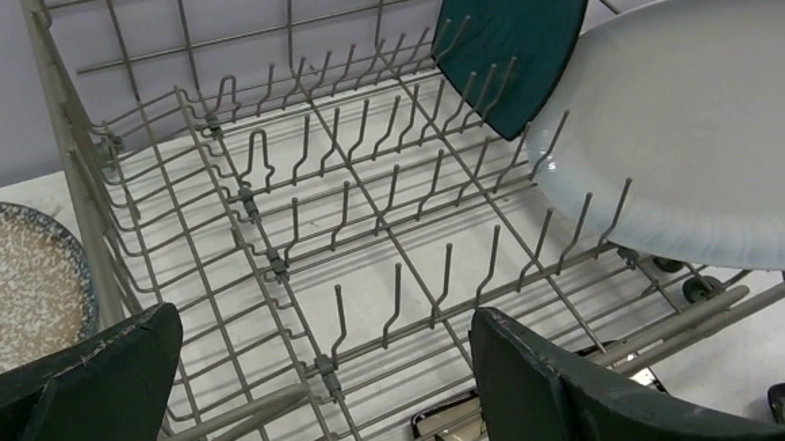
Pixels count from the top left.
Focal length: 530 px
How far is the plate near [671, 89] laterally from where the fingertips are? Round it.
Right by 0.26 m

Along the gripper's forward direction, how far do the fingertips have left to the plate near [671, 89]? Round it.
~0.28 m

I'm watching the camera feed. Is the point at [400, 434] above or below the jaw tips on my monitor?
Below

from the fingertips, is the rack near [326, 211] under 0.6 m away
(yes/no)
Yes

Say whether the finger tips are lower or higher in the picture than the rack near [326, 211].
Lower

